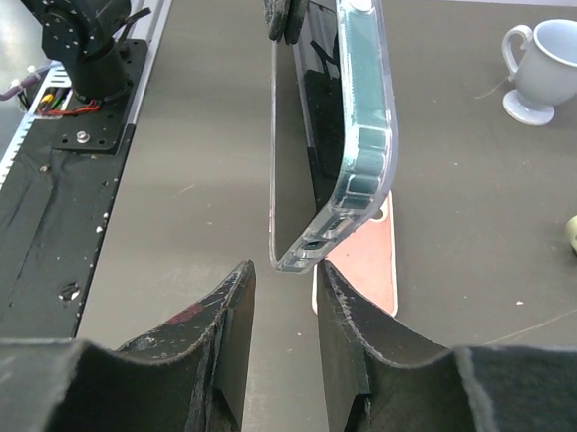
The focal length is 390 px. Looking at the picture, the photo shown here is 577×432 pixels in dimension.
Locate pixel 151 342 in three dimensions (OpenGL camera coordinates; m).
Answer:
(-0.026, -0.025, -0.075)

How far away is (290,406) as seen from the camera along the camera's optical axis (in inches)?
12.21

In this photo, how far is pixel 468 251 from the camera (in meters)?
0.39

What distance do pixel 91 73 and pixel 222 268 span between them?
264mm

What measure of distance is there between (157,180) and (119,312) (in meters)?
0.15

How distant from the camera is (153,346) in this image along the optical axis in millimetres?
72

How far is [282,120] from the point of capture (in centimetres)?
14.9

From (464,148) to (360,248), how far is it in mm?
196

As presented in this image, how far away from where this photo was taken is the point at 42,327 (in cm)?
33.3

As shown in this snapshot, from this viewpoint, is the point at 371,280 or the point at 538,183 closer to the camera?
the point at 371,280

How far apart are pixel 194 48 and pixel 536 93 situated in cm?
44.3

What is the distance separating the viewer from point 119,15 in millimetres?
402

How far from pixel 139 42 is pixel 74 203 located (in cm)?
26.0

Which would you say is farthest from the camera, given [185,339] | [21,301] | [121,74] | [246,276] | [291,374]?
[121,74]

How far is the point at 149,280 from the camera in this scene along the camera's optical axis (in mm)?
363

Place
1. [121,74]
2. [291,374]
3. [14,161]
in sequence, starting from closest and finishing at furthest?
[291,374]
[14,161]
[121,74]

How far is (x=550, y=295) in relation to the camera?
36.7cm

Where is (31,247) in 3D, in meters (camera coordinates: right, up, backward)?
(-0.244, -0.030, -0.372)

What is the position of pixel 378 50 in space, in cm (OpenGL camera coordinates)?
(1.9, 3.5, -8.2)

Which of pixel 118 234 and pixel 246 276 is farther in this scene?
pixel 118 234

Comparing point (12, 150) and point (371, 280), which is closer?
point (371, 280)

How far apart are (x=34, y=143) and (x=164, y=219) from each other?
18.3cm

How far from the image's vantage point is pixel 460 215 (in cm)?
41.2
